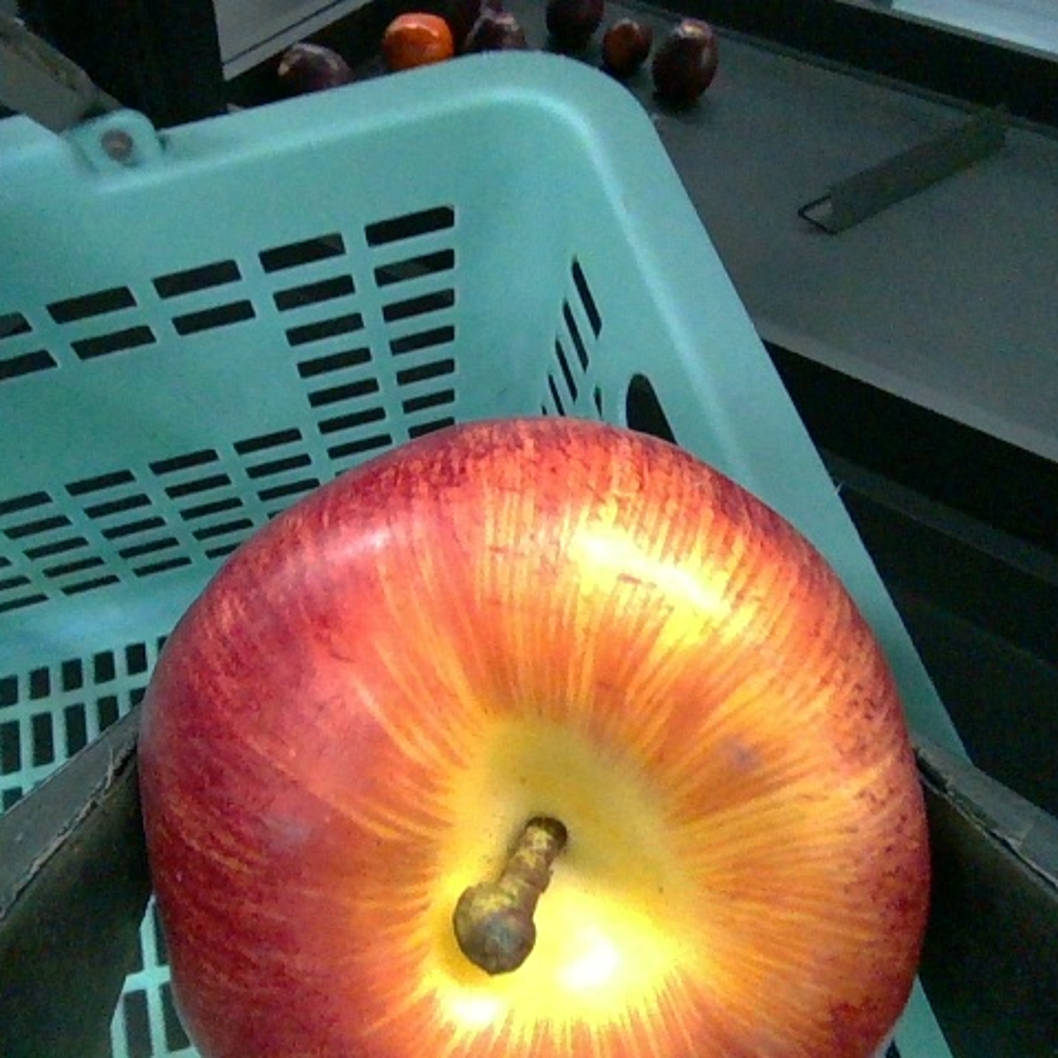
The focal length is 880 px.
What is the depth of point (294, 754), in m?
0.069
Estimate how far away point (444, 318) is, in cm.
27.5
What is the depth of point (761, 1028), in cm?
6.9
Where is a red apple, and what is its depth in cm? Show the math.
Pixel: (536, 752)
Edges: (144, 738), (907, 738)
Apparent size = 907 − 144 = 763 px
Actual size ≈ 6.7 cm
Depth = focal length × actual size ÷ apparent size = 880 × 6.7 ÷ 763 = 7.7 cm
